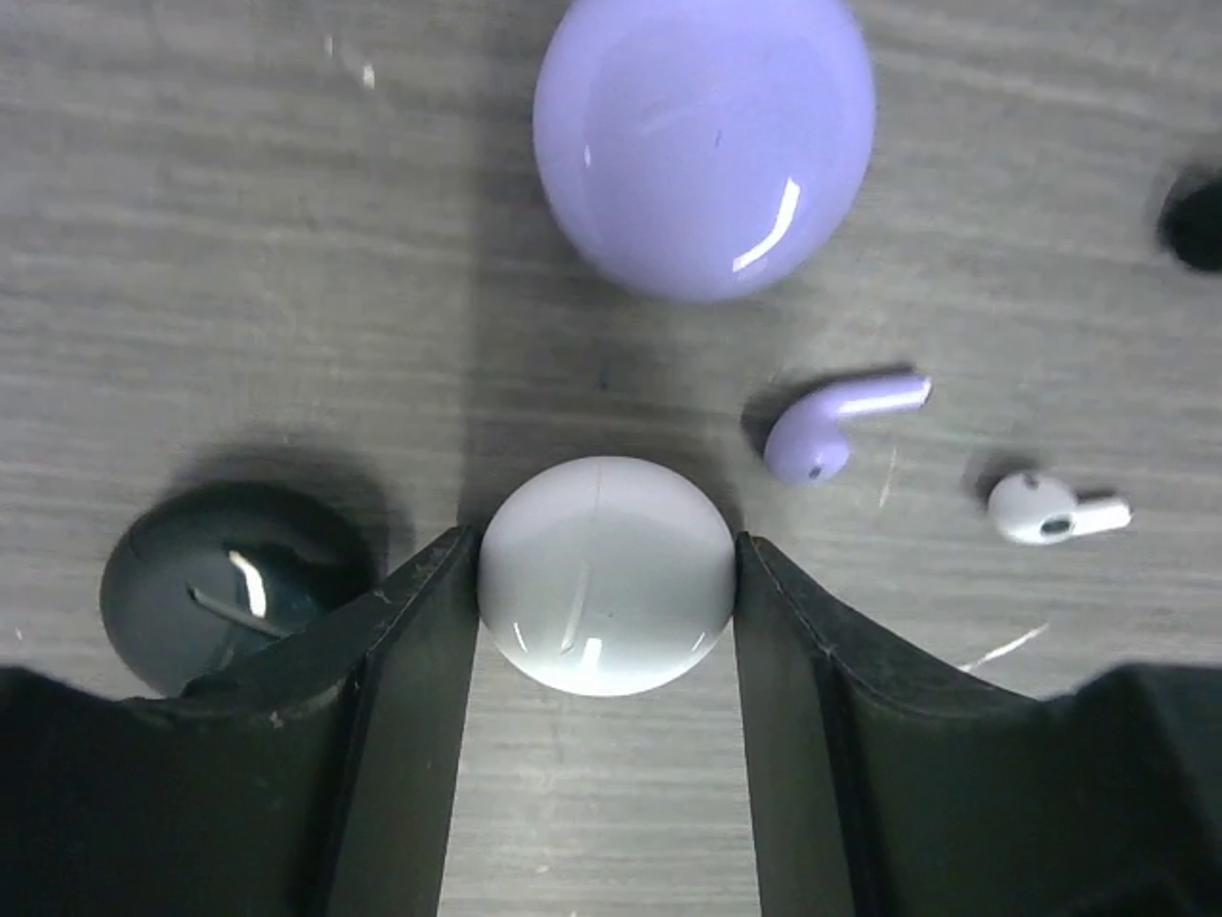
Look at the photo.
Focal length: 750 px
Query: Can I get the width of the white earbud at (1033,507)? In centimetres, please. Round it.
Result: That'd be about 1 cm.
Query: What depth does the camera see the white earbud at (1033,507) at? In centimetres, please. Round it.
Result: Around 14 cm.
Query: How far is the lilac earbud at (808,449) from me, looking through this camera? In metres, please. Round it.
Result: 0.13 m or so.
